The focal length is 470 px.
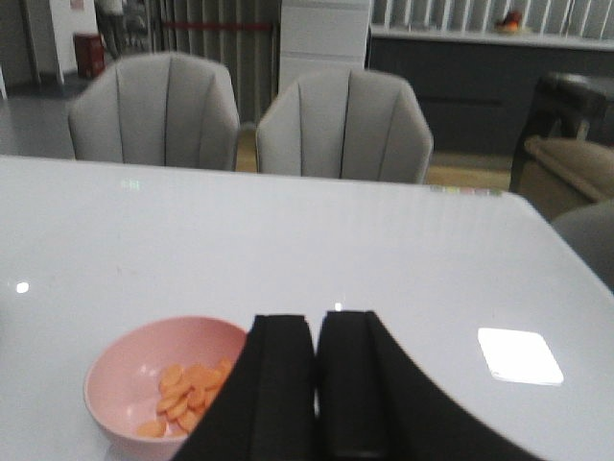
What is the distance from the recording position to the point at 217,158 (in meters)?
1.33

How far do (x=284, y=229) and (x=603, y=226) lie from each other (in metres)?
0.48

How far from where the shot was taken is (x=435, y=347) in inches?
19.64

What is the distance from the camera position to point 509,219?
0.80m

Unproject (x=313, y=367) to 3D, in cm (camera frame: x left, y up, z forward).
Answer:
(-0.2, -3.0, 9.6)

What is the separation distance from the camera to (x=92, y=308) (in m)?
0.52

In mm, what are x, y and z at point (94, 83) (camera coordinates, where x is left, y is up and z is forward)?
(589, 383, 1338)

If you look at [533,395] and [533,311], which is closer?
[533,395]

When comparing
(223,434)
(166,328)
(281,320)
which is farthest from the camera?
(166,328)

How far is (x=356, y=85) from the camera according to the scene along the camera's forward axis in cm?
132.6

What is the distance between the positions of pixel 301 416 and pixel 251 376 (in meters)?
0.01

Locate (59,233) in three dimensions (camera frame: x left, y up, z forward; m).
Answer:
(0.346, -0.020, 0.673)

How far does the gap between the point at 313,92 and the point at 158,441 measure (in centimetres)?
113.0

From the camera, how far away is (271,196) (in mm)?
842

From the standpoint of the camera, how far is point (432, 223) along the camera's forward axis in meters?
0.77

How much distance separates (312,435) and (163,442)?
0.884 ft

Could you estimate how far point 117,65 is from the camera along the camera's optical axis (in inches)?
53.52

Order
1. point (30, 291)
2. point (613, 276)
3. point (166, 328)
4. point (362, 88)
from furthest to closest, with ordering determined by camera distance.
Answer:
point (362, 88) → point (613, 276) → point (30, 291) → point (166, 328)

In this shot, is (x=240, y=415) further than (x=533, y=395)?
No

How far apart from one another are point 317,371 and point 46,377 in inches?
16.54

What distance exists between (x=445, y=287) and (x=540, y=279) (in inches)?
5.45

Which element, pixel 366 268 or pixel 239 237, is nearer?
pixel 366 268

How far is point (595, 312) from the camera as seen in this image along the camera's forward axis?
57.3 cm
